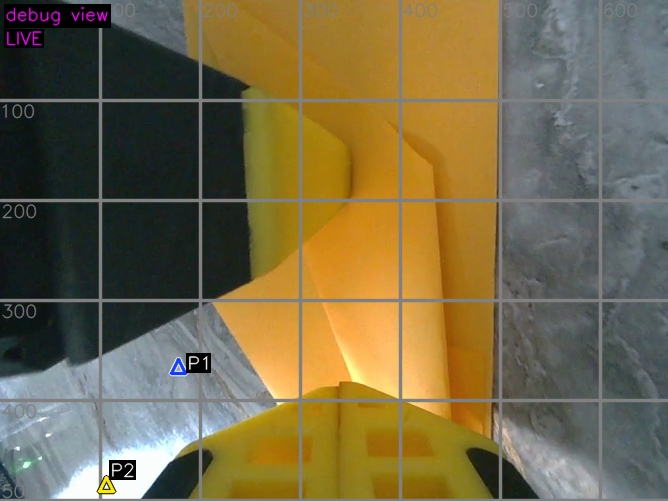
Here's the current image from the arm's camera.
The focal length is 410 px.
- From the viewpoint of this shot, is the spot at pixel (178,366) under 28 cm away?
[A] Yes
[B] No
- [A]
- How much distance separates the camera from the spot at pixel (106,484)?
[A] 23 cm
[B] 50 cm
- [A]
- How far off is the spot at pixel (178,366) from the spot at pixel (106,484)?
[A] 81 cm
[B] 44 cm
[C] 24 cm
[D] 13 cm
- [D]
